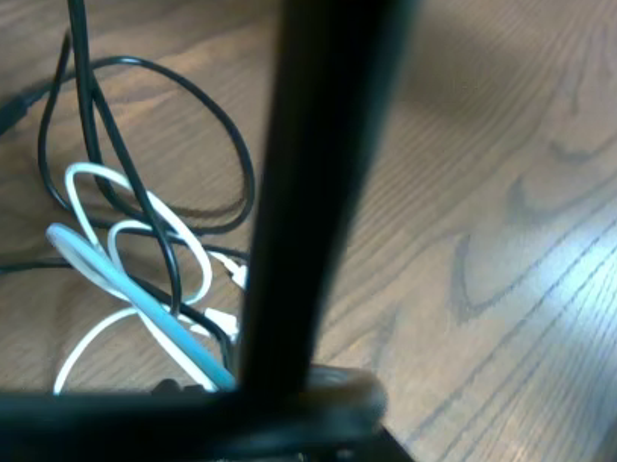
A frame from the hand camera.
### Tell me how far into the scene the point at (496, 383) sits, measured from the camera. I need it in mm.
326mm

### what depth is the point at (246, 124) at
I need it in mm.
293mm

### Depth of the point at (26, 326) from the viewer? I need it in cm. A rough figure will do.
21cm

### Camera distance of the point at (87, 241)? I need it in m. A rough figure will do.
0.23m

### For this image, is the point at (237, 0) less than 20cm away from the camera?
no

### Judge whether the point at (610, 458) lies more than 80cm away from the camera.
no

